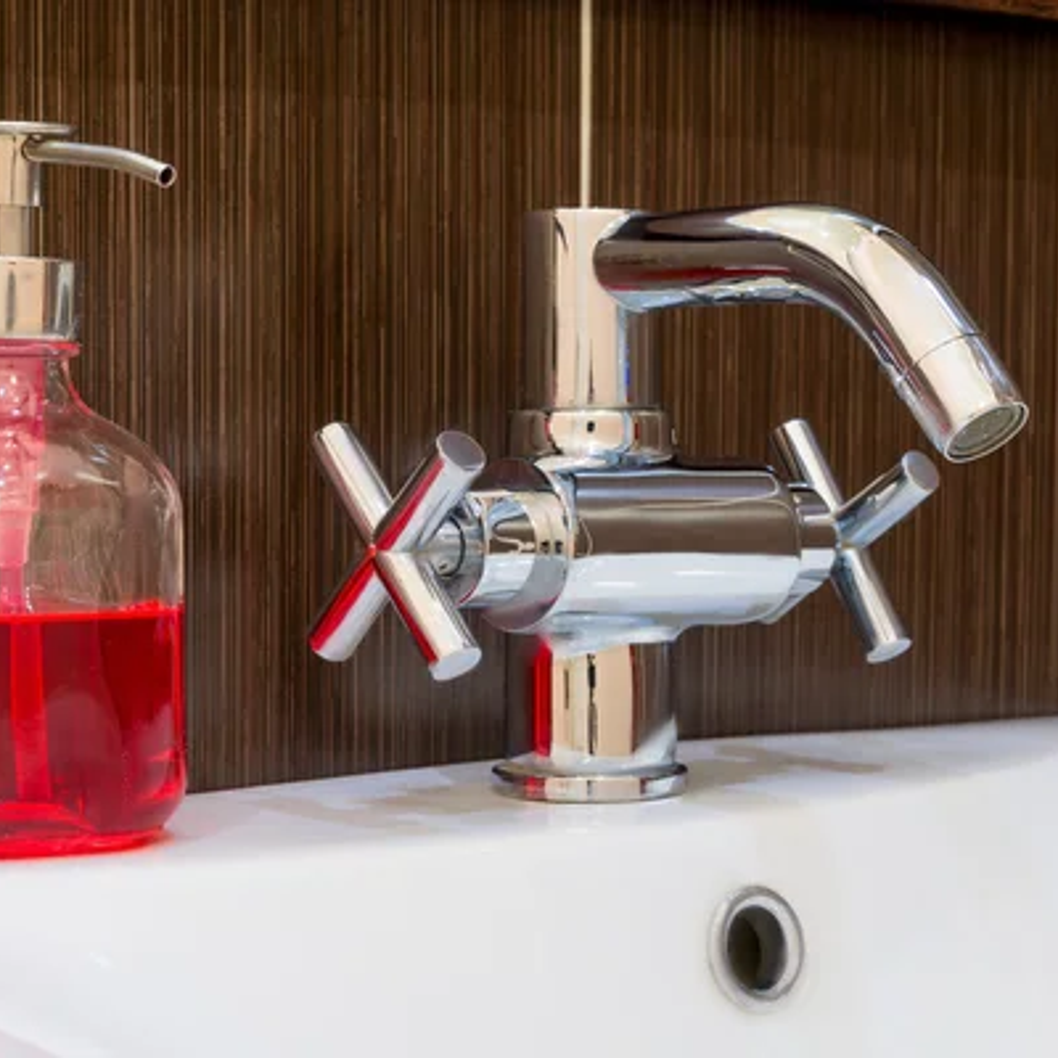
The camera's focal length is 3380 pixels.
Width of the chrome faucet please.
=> About 16.8 cm across.
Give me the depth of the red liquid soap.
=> Estimated at 79.6 cm.
